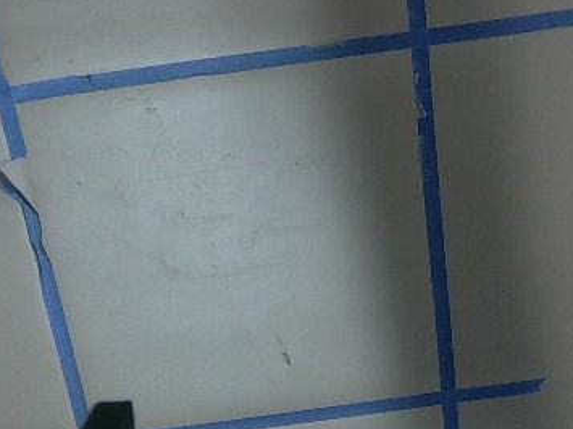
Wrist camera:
Input: From where this photo was taken, how far away is the spot at 438,362 in millimetres? Answer in JSON.
Output: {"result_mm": 497}
Input: Camera distance of the spot at 402,173 in millimetres? Answer in JSON.
Output: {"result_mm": 450}
Input: Which one is deeper in the image, the spot at 560,28 or the spot at 63,354? Answer in JSON.
Output: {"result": "spot at 63,354"}
Input: Compared with the spot at 289,297, is the spot at 165,0 farther from the camera? Answer in JSON.
Output: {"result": false}
Input: distance camera the spot at 506,187
I need it in millimetres. Answer in JSON.
Output: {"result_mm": 454}
Input: I want to know how far the spot at 560,28 is from the spot at 506,187. I need it in millimetres. Answer in JSON.
Output: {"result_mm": 100}
Input: Give the 3D distance separating the spot at 402,173 and the spot at 165,0. I need it in millimetres. Answer in JSON.
Output: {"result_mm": 172}
